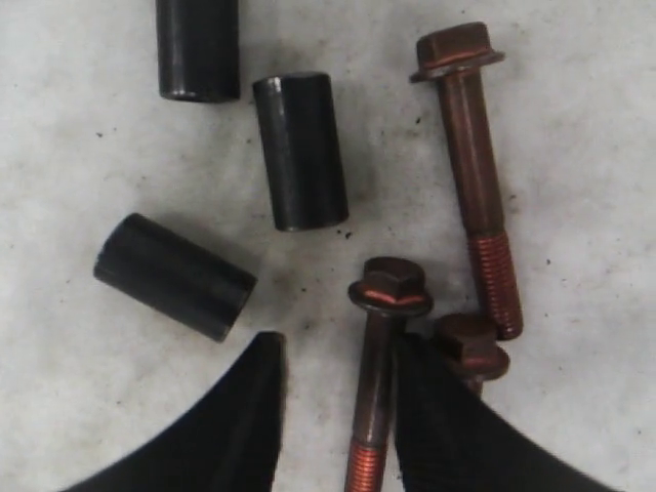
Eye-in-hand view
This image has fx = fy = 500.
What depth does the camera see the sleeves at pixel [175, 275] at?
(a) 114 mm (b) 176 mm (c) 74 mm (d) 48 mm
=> a
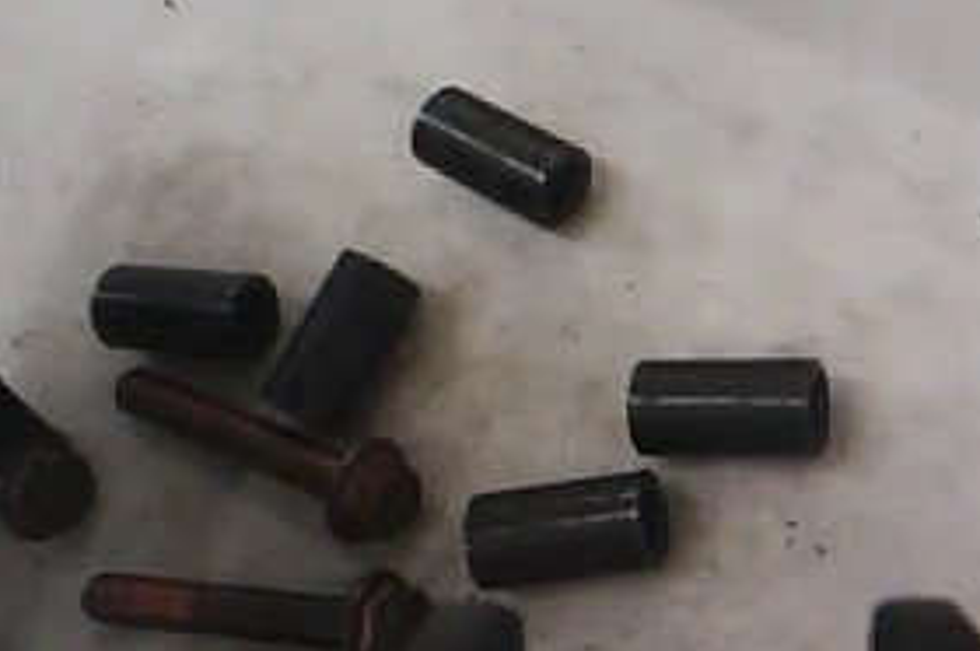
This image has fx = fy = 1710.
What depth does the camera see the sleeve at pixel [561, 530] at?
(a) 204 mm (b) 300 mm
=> b
